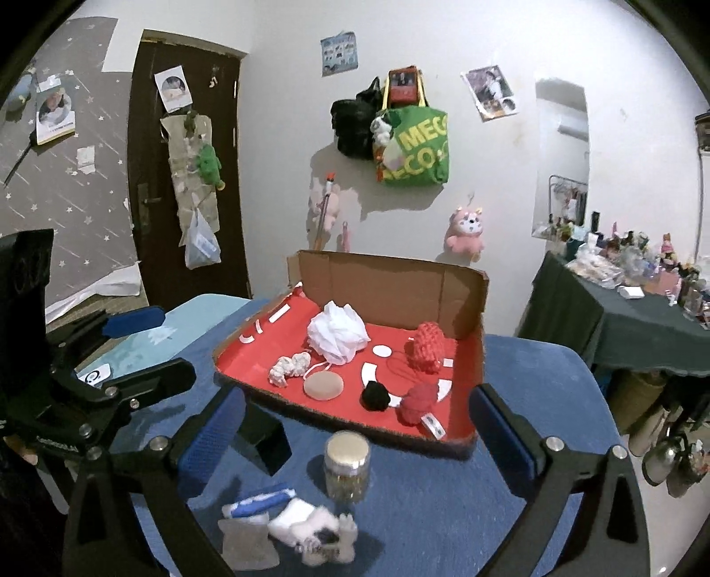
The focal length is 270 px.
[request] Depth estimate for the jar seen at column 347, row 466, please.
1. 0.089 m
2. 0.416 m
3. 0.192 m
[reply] 3
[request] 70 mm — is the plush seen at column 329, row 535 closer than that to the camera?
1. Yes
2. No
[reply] 2
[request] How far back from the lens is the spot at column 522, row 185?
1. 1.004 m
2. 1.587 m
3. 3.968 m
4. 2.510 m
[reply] 1
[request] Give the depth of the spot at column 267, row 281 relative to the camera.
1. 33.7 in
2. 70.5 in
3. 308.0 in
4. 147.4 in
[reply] 2
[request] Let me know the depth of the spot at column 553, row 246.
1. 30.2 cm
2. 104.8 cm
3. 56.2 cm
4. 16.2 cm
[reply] 2
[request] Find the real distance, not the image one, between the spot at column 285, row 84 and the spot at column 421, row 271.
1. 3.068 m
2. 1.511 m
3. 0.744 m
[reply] 2
